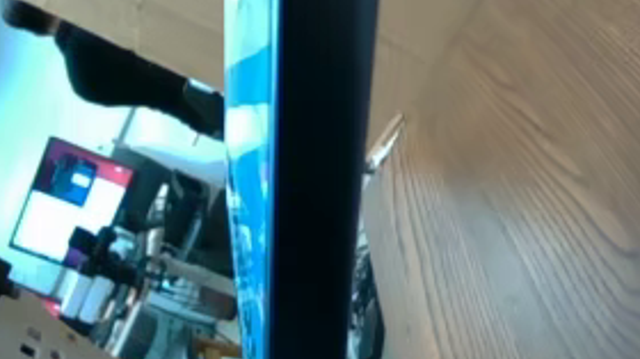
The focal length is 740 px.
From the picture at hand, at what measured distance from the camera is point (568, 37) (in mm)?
657

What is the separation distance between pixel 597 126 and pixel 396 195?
32.2cm

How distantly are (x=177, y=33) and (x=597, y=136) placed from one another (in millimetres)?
526

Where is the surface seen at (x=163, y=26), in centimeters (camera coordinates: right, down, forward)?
(-19.0, -18.6, 89.3)

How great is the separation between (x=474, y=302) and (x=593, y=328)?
0.473ft

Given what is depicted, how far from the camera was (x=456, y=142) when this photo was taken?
0.770 meters

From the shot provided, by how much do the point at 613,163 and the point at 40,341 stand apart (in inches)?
15.58

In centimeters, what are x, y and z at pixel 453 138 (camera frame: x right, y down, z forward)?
(13.8, -4.3, 78.0)

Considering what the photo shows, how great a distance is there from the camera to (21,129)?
131.89 inches

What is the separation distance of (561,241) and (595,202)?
3.8 centimetres

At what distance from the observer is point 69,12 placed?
88.9cm

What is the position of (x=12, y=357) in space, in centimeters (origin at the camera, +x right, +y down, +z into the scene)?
(-14.3, 8.3, 33.8)

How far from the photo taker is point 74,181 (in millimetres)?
2658

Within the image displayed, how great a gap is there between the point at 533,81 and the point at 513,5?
0.138m

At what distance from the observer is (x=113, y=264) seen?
2290 mm

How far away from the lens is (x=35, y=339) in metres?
0.353

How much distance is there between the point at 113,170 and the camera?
2.679 meters

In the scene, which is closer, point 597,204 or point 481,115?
point 597,204

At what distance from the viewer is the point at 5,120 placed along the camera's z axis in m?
3.345
